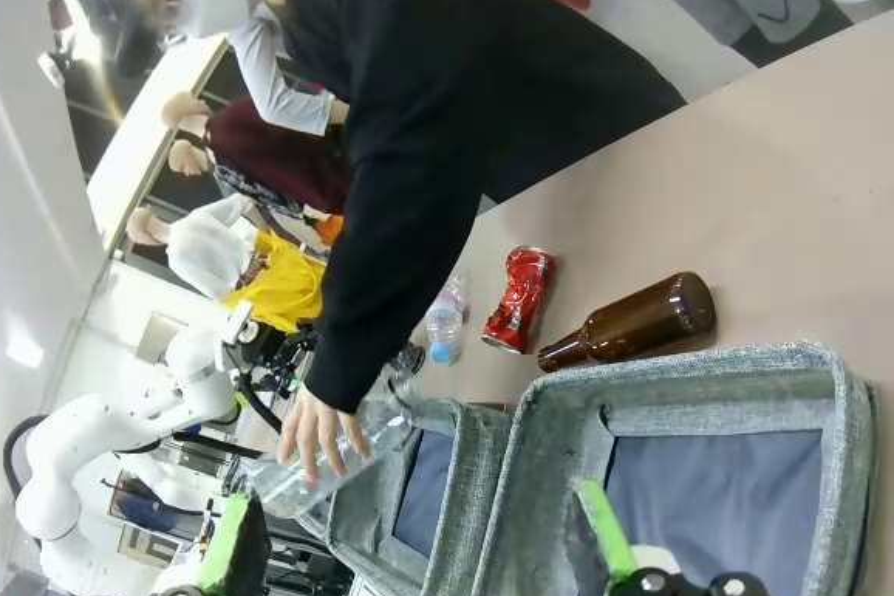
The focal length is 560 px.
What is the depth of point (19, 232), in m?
3.032
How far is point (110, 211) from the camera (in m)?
5.051
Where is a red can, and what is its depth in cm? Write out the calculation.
Pixel: (528, 263)
Edges: (502, 349), (535, 247)
Apparent size = sqrt((535 - 502)**2 + (349 - 247)**2) = 107 px
Physical size ~ 12.7 cm
Depth = focal length * physical size / apparent size = 560 * 12.7 / 107 = 66.5 cm
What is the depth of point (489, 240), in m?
0.848
